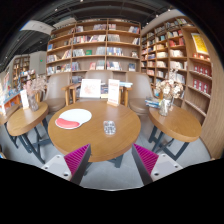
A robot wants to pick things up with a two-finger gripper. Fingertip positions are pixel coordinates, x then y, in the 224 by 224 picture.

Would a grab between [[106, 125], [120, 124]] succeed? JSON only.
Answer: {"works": false, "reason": "finger_hits_object"}

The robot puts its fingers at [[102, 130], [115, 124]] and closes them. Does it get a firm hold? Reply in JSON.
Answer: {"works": true}

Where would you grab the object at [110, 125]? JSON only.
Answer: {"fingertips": [[102, 128], [116, 127]]}

